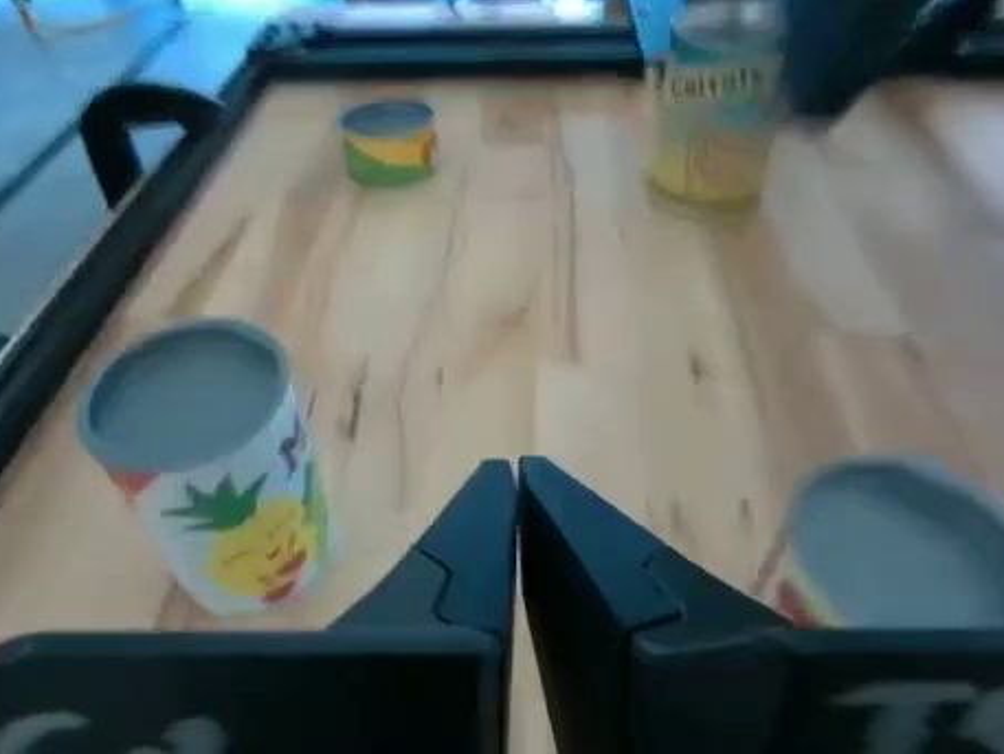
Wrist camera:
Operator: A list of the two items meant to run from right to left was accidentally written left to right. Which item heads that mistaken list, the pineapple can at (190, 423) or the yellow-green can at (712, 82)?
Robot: the pineapple can
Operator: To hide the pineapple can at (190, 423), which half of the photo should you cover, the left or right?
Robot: left
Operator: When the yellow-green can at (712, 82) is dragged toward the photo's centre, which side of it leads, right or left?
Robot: left
